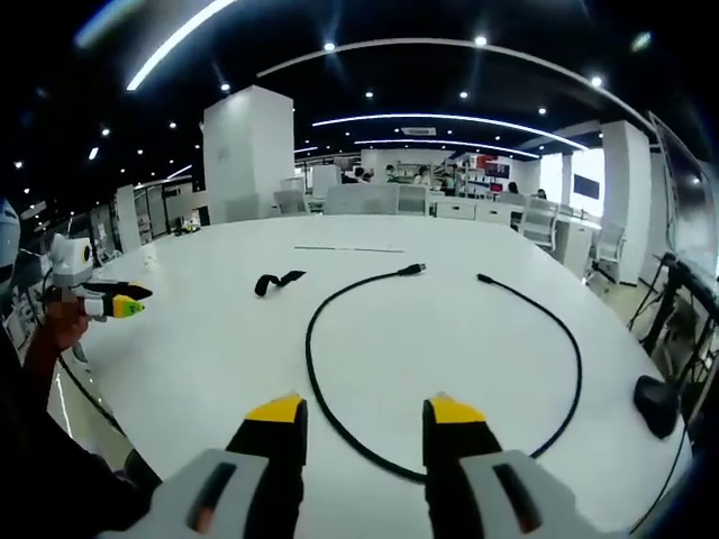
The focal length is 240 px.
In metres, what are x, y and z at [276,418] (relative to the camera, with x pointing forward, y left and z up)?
(0.083, 0.035, -0.055)

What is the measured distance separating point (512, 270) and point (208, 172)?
3672 millimetres

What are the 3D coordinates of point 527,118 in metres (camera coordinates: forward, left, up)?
(3.154, -3.530, 3.567)

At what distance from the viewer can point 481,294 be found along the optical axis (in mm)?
343

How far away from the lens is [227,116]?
219.9 centimetres

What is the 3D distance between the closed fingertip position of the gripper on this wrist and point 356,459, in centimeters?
6.6

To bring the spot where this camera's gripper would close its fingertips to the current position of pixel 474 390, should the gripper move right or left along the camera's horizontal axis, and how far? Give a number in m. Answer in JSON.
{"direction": "right", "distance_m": 0.088}

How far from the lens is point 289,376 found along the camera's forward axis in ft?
0.676

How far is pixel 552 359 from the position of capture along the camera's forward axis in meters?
0.192

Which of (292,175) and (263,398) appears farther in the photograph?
(292,175)

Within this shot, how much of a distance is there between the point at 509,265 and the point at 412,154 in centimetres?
624.4

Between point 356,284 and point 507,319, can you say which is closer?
point 507,319

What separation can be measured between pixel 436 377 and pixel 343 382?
8.5cm

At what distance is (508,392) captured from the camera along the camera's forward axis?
16.9 cm

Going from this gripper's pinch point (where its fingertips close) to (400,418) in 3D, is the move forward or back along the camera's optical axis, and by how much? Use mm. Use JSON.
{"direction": "forward", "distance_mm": 34}

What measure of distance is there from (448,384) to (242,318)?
0.275m

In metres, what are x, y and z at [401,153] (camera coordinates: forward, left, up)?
(5.590, -1.055, 3.539)

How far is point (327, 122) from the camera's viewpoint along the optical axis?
457.6cm

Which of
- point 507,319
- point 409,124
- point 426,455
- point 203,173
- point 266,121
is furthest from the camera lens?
point 409,124

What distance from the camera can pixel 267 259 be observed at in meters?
0.542

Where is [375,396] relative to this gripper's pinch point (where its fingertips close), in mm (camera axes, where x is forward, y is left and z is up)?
(57, 0, -39)

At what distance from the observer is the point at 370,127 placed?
5.229m

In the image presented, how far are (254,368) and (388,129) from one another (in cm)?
664.2

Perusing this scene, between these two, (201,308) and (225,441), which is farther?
(201,308)

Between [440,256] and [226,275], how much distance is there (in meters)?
0.484

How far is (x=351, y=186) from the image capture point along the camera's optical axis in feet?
4.015

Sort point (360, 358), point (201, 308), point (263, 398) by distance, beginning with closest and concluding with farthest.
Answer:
point (263, 398) → point (360, 358) → point (201, 308)
